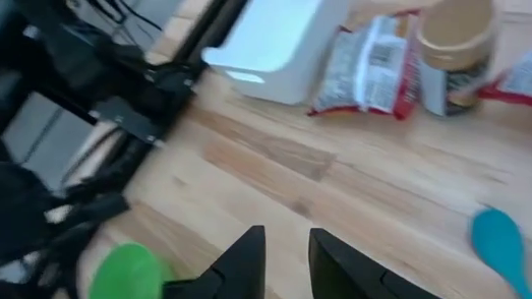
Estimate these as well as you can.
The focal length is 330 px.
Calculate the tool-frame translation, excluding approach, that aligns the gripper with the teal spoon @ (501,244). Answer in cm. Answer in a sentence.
Move 19.7 cm right and 8.9 cm down.
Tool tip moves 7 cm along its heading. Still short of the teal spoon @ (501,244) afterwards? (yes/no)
yes
